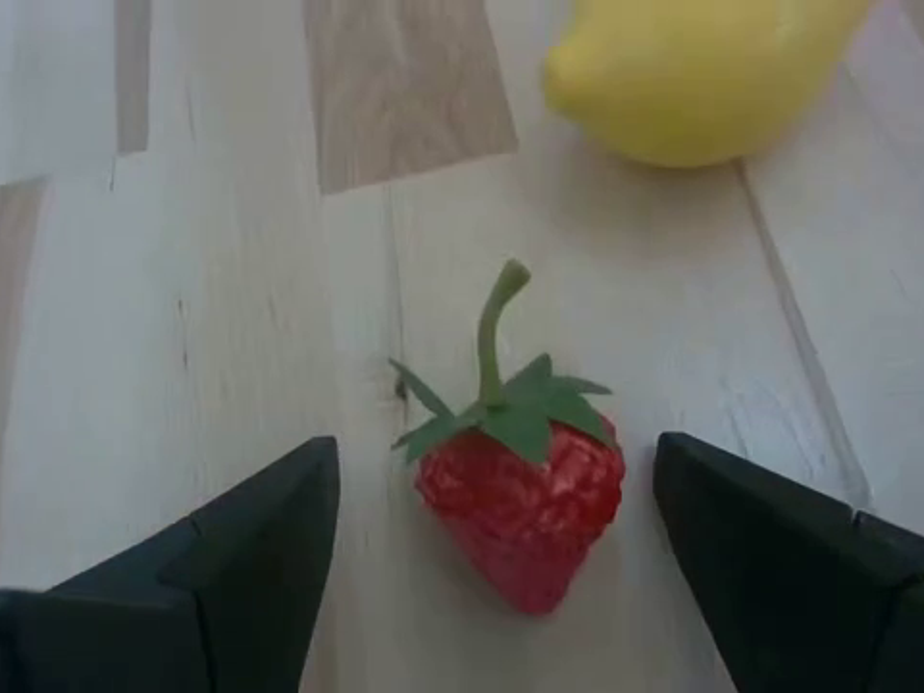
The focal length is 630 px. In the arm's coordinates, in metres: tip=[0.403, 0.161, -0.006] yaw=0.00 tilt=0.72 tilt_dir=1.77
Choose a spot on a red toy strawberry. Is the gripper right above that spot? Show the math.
Red toy strawberry: at (524, 489)
Going straight down, the gripper lands at: (499, 457)
Error right in the image ≈ 0.005 m
Error up in the image ≈ -0.008 m
Image right, in the arm's axes = (cos(yaw), sin(yaw)) = (cos(0.00), sin(0.00)) = (1.000, 0.000)
Image up, in the arm's axes = (-sin(yaw), cos(yaw)) = (0.000, 1.000)
Move = error right × image right + error up × image up = 0.005 × (1.000, 0.000) + (-0.008) × (0.000, 1.000) = (0.005, -0.008) m
Target = tip + move = (0.403, 0.161) + (0.005, -0.008) = (0.408, 0.153) m
Distance to move = √(0.005² + (-0.008)²) = 0.009 m
Lined up (within 0.02 m)? 0.009 < 0.02, so yes
